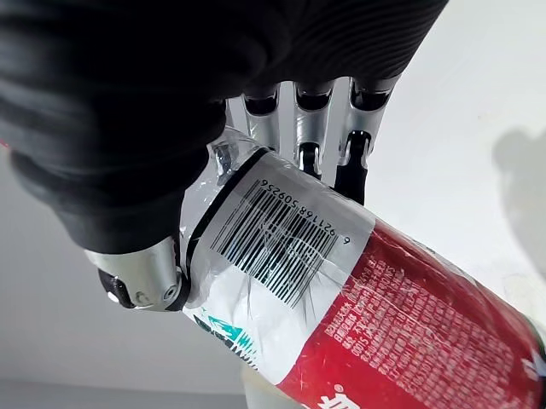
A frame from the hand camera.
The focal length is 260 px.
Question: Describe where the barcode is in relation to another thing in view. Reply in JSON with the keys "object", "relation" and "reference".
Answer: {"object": "barcode", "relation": "on", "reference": "red and white label"}

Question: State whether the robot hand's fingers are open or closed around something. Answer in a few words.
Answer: Closed around an object

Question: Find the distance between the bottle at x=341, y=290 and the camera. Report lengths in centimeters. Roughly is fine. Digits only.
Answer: 8

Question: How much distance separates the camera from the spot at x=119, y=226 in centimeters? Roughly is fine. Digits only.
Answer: 6

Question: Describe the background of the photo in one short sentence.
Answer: The background is a plain, pale white and grey surface.

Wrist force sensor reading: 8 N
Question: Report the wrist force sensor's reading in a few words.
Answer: 8 N

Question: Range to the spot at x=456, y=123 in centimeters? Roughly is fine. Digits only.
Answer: 22

